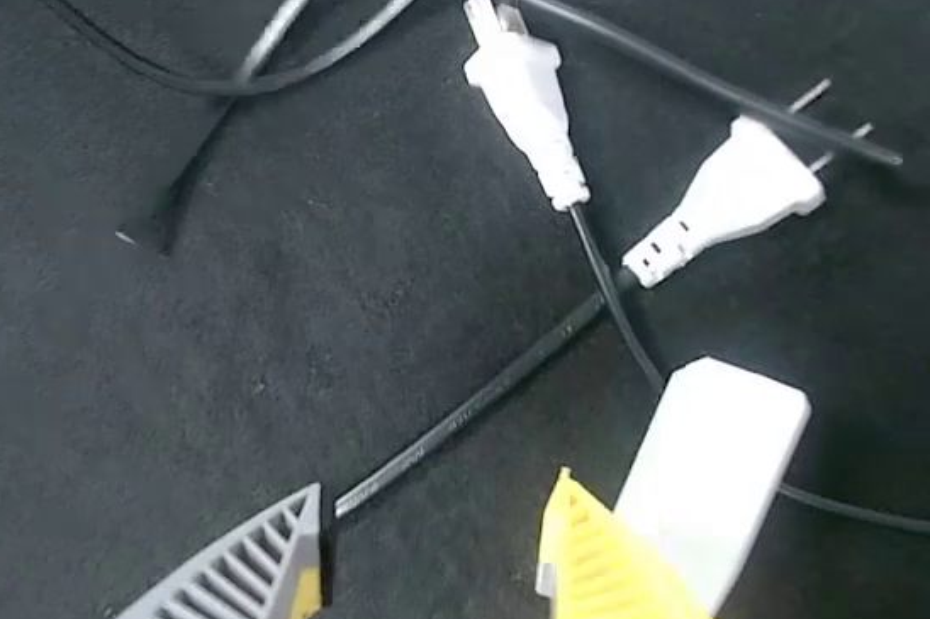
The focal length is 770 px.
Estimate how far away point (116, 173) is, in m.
0.222
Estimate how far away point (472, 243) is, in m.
0.190
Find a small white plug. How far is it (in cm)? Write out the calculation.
Pixel: (513, 65)
Endpoints: (498, 119), (557, 79)
Span in pixels = √((557 − 498)² + (119 − 79)²) = 71 px
Actual span ≈ 1.6 cm
Depth = focal length × actual span / span in pixels = 770 × 1.6 / 71 = 17.4 cm
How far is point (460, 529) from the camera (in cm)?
18.3
